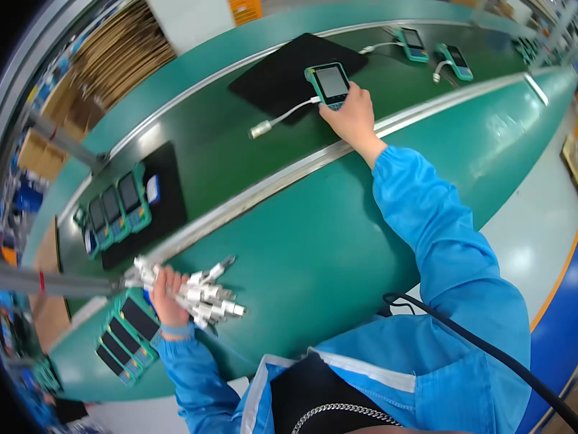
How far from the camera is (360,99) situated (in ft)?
1.24

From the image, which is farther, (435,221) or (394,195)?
(394,195)

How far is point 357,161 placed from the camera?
433mm

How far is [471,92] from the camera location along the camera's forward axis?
43.3cm

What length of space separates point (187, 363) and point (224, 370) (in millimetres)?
81

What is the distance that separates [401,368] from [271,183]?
38.8 cm

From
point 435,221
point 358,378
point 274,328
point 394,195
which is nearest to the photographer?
point 358,378

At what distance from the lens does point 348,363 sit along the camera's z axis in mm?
204

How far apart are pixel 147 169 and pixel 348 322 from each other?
23.66 inches

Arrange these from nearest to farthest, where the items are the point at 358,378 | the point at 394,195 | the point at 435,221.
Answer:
the point at 358,378
the point at 435,221
the point at 394,195

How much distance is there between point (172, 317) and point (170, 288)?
5.9 cm

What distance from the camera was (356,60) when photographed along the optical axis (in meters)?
0.52

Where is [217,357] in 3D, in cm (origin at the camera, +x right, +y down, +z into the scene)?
(-15.4, 28.1, 37.1)

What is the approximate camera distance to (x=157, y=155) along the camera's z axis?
1.694 feet

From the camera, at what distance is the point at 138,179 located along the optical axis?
1.526 feet

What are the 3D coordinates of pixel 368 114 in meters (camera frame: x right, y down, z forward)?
(0.151, -0.201, 0.383)

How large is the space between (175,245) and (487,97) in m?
0.99

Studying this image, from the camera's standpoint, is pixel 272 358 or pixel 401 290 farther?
pixel 401 290

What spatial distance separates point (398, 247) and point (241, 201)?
1.048 feet

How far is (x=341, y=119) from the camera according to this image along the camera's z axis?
0.39 m

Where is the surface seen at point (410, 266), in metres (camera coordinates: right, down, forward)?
(0.228, 0.095, 0.370)

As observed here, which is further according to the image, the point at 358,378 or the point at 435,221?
the point at 435,221

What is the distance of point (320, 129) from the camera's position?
493 mm
